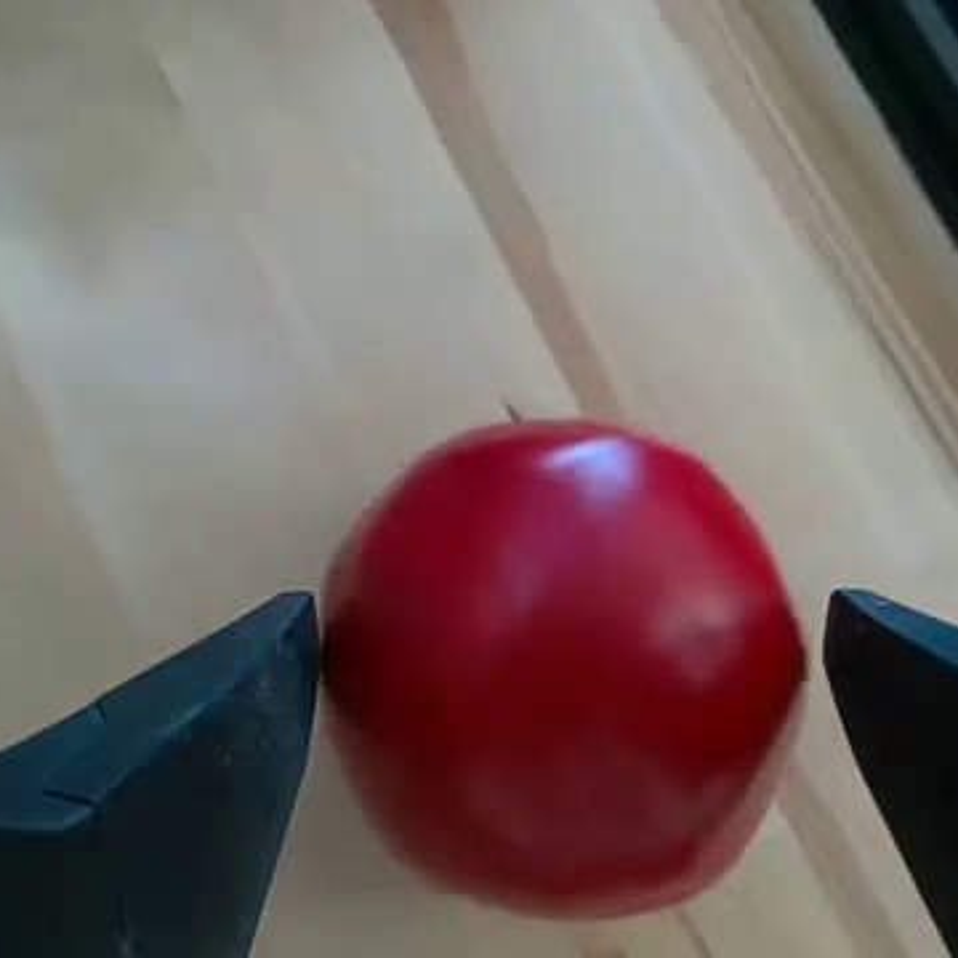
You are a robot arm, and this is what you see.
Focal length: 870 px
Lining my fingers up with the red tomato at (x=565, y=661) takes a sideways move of 0.4 centimeters to the left.
